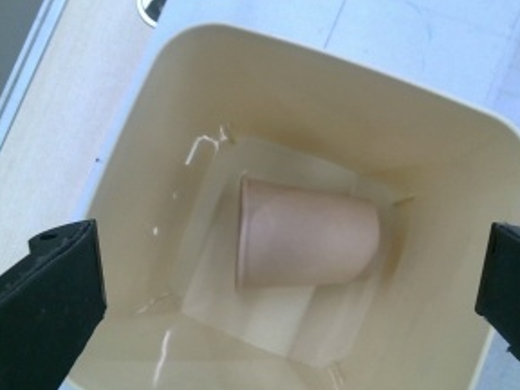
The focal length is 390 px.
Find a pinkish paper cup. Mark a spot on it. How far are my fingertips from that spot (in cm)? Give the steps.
Where the fingertips would meet: pixel (286, 237), depth ~ 11.2 cm
Pinkish paper cup: pixel (306, 244), depth ~ 22.5 cm
Forward = object depth - fingertip depth = 22.5 - 11.2 = 11.3 cm
Right of the fingertips ~ 2.2 cm
Down from the fingertips ~ 1.1 cm
Straight-line distance = sqrt(forward**2 + right**2 + down**2) = sqrt(11.3**2 + 2.2**2 + 1.1**2) = 11.6 cm
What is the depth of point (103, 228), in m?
0.17
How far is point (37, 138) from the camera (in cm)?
33.5
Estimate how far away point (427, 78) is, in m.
0.29
